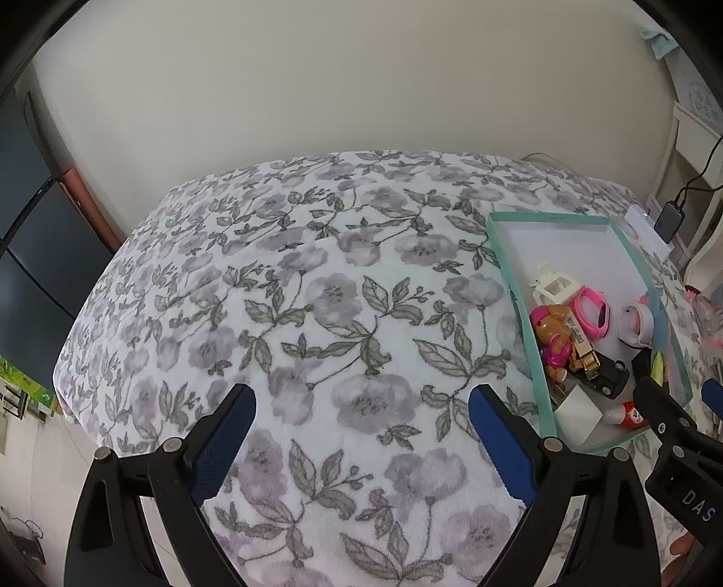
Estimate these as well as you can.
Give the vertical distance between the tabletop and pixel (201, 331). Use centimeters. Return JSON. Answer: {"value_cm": 0.0}
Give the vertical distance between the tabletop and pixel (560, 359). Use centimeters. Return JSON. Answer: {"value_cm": 3.3}
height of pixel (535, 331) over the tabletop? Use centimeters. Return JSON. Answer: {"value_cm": 2.4}
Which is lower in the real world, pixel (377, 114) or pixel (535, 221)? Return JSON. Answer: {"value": "pixel (535, 221)"}
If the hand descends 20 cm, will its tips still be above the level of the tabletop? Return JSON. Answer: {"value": false}
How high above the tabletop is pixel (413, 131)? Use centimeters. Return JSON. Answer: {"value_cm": 3.5}
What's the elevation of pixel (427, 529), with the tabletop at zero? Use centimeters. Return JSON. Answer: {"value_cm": 0.0}
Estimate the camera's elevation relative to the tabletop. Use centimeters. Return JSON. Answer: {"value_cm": 24.6}
